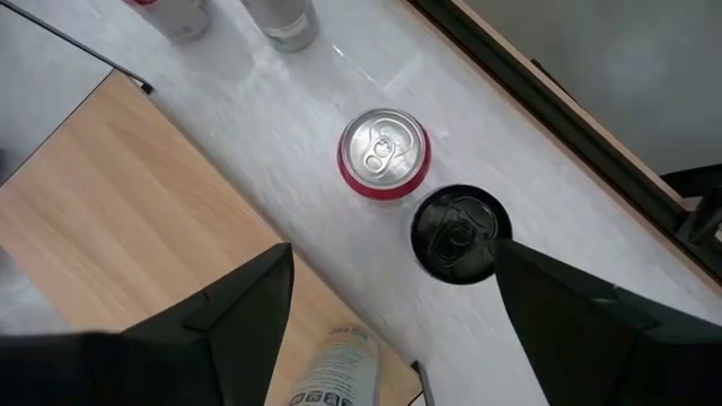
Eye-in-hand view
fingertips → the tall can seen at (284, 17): 288 millimetres.
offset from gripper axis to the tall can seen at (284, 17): Left by 79 millimetres / up by 95 millimetres.
